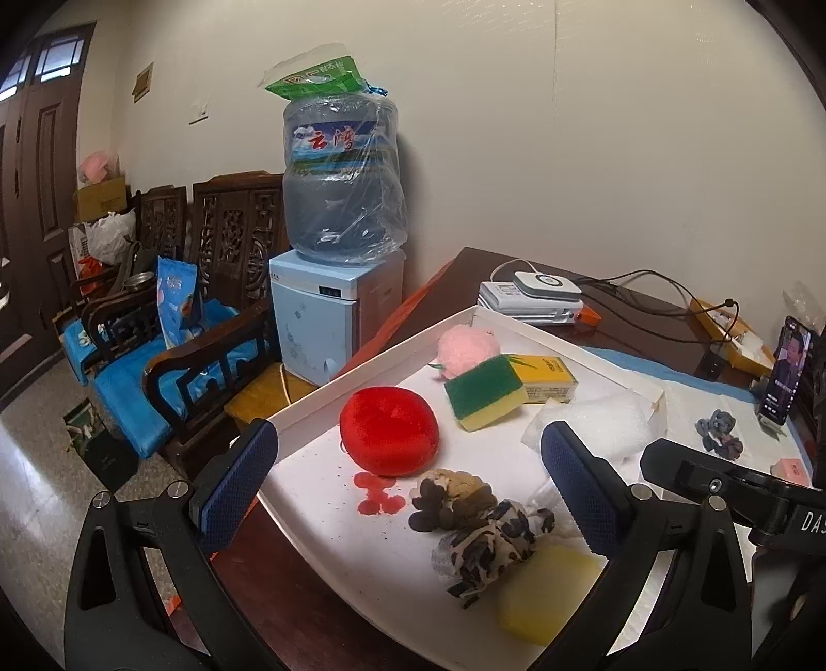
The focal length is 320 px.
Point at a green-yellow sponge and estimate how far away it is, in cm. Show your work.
Position in the image: (483, 395)
Edges: (453, 410), (517, 376)
Size in pixels = √((517 - 453)² + (410 - 376)²) = 72 px
True size ≈ 5.7 cm
Depth = focal length × true size / size in pixels = 320 × 5.7 / 72 = 25.3 cm
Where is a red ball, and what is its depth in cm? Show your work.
Position in the image: (388, 427)
Edges: (340, 431), (438, 431)
Size in pixels = 438 - 340 = 98 px
True size ≈ 6.4 cm
Depth = focal length × true size / size in pixels = 320 × 6.4 / 98 = 20.9 cm
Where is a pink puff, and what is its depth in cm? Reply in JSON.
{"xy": [465, 346], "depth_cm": 28.9}
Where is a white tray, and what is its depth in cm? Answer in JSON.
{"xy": [374, 560], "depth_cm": 15.6}
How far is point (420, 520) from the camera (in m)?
0.162
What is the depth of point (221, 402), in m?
0.744
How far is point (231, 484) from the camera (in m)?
0.071
